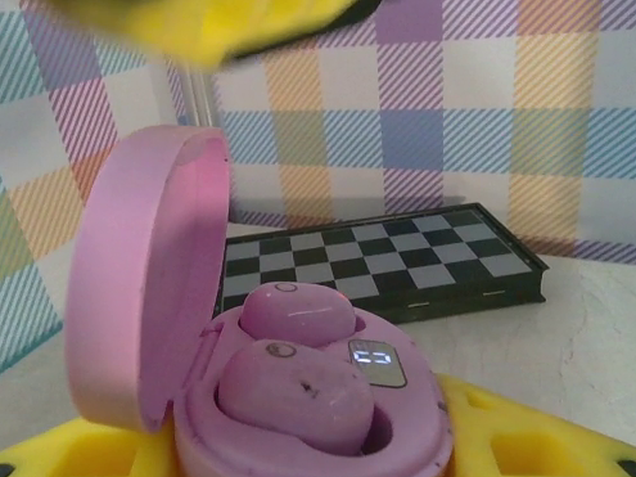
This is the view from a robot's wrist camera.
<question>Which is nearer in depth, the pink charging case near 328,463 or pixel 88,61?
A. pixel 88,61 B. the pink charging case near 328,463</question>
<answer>B.</answer>
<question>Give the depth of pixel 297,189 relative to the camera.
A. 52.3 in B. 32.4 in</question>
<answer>B.</answer>
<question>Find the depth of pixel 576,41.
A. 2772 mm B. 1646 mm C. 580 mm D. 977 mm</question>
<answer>C.</answer>
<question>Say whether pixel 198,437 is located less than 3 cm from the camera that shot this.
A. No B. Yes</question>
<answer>A.</answer>
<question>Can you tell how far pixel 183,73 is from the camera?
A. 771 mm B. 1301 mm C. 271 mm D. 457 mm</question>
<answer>A.</answer>
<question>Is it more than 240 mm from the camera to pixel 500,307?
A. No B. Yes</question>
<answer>B.</answer>
